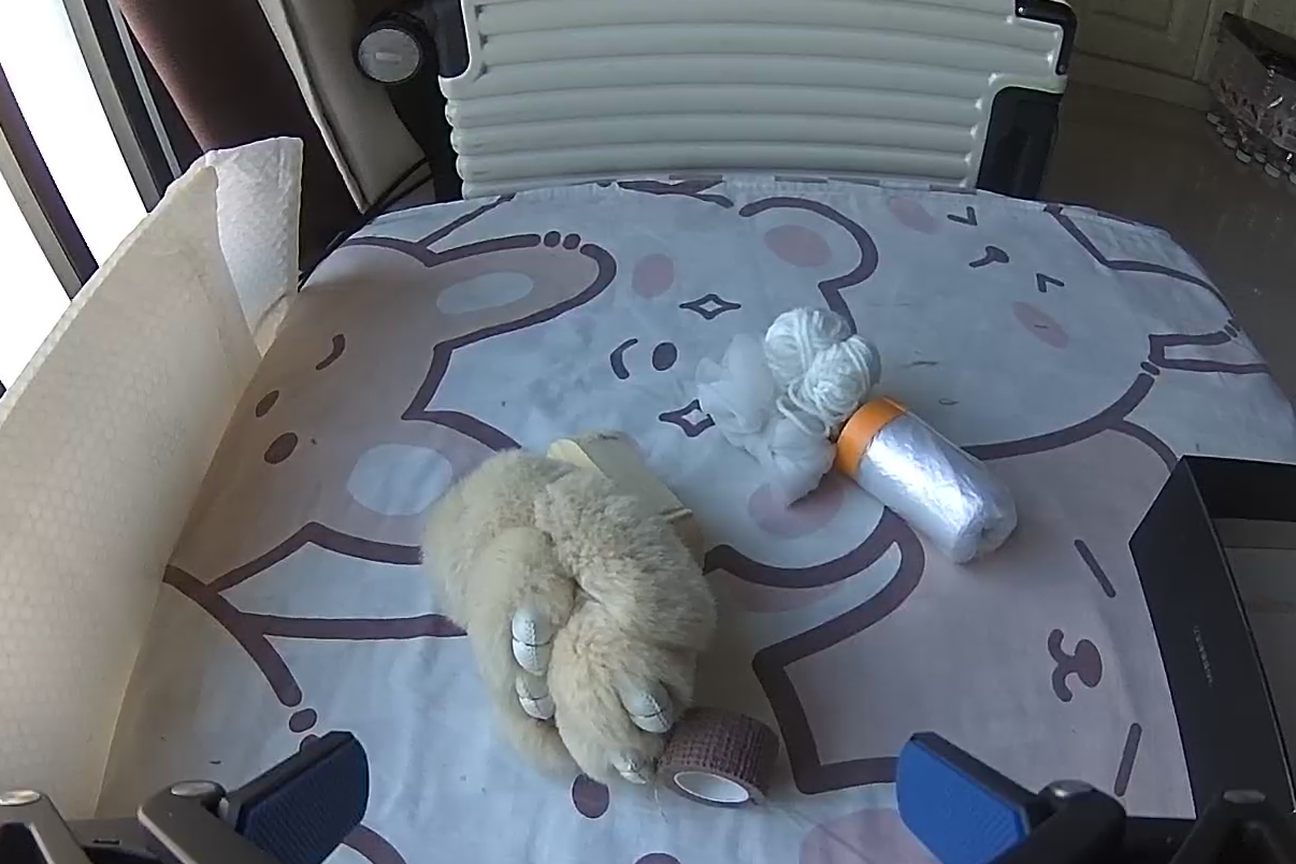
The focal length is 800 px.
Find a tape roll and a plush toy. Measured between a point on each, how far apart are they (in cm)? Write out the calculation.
Tape roll: at (720, 756), depth ≈ 28.1 cm
Plush toy: at (577, 595), depth ≈ 28.7 cm
Offset across the image ≈ 7.7 cm
Depth offset = 28.7 − 28.1 = 0.6 cm
Straight-line distance = √(offset across the image² + depth offset²) = √(7.7² + 0.6²) = 7.7 cm
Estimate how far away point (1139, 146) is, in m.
1.009
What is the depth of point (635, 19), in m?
0.471
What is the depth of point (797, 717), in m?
0.329
